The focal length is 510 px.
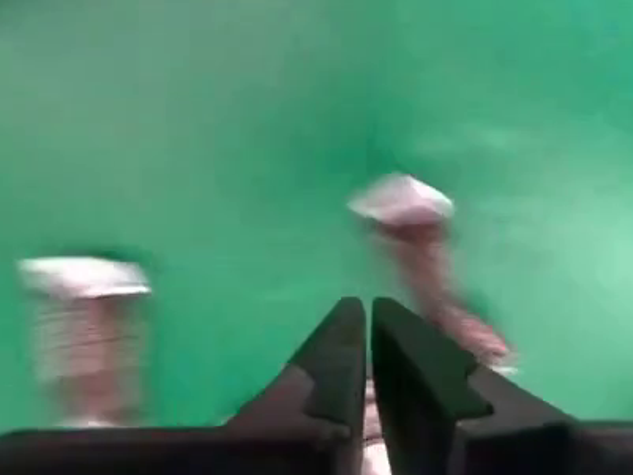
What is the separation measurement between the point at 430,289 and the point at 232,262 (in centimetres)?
6.7

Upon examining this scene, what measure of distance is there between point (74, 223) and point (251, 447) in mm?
157

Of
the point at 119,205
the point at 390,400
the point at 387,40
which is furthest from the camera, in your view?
the point at 119,205

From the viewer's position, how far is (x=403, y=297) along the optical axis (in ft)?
0.57

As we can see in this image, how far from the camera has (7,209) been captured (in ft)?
0.56

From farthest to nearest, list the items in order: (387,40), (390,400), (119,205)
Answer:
(119,205) > (387,40) > (390,400)

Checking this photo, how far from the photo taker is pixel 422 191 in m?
0.16

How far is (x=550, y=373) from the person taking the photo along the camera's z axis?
0.599ft

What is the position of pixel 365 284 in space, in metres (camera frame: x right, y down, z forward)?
(0.017, 0.016, 0.174)

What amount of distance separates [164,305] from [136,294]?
0.01 meters

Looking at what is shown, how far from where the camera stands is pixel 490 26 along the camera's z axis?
0.15m

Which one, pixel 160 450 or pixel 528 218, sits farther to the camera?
pixel 528 218

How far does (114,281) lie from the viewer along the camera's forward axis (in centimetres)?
17.4

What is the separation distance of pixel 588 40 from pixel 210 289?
141 mm

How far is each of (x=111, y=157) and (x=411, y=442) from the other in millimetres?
131

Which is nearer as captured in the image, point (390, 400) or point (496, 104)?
point (390, 400)

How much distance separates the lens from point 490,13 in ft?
0.47

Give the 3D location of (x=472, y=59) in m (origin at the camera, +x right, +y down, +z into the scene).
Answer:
(0.046, -0.052, 0.149)

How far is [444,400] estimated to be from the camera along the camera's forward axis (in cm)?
6.4

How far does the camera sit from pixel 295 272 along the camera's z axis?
0.17m

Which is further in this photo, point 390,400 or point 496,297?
point 496,297

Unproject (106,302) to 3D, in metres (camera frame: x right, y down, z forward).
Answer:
(-0.072, 0.022, 0.177)

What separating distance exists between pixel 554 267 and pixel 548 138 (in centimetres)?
4.4
